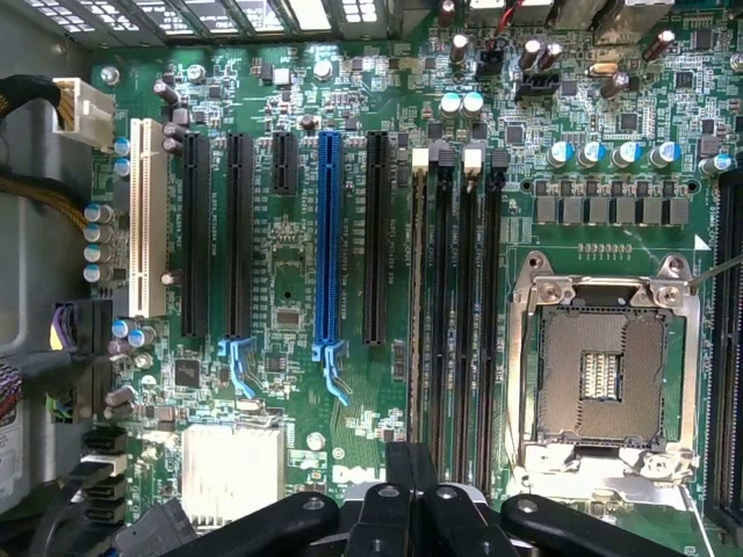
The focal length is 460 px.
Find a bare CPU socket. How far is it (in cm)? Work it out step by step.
Location: (604, 371)
Edge pixels: (599, 442), (605, 309)
Apparent size = √((605 − 599)² + (442 − 309)²) = 133 px
Actual size ≈ 5.7 cm
Distance = focal length × actual size / apparent size = 460 × 5.7 / 133 = 19.7 cm
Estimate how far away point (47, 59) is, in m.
0.197
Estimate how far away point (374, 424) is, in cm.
20.3
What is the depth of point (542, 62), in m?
0.186
